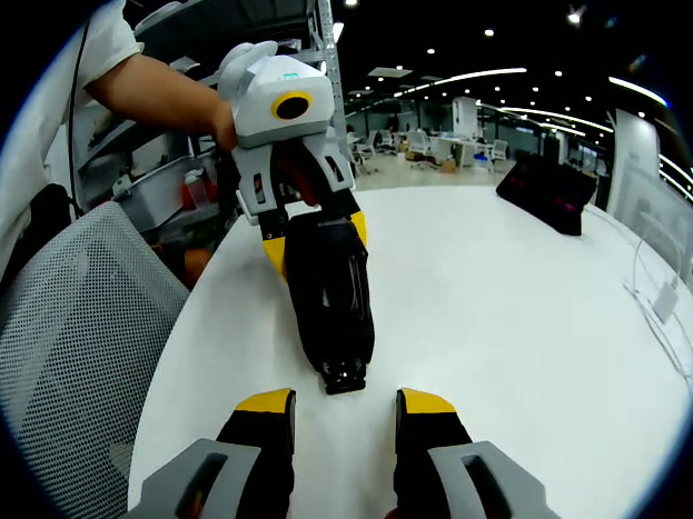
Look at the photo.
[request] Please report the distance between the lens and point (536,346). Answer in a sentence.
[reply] The photo places point (536,346) at a depth of 12.5cm.
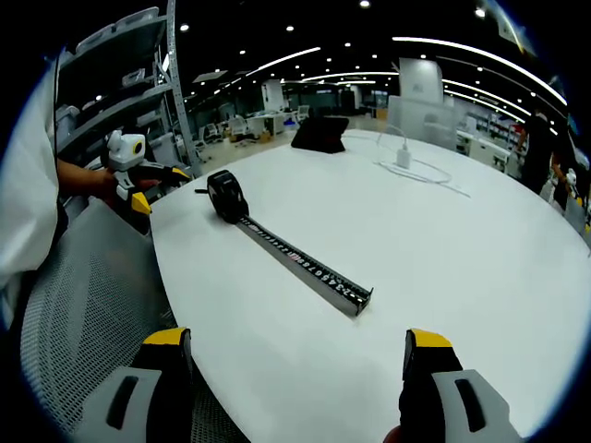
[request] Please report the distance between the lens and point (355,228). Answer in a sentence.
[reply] The photo places point (355,228) at a depth of 28.0cm.
